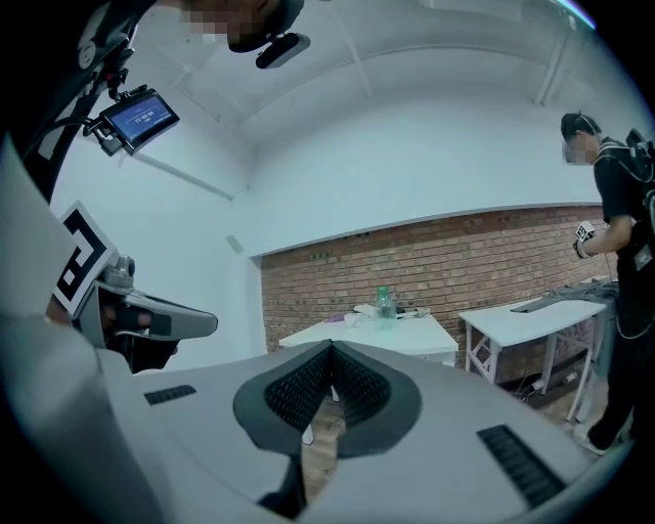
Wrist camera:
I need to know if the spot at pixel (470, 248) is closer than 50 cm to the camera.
No
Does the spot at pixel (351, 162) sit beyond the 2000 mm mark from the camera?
No
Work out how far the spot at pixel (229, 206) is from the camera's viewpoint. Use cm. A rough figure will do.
148 cm
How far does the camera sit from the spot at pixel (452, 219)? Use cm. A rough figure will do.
97 cm
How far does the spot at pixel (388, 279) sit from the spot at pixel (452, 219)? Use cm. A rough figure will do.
68 cm
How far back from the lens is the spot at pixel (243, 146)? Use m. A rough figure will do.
1.59 m
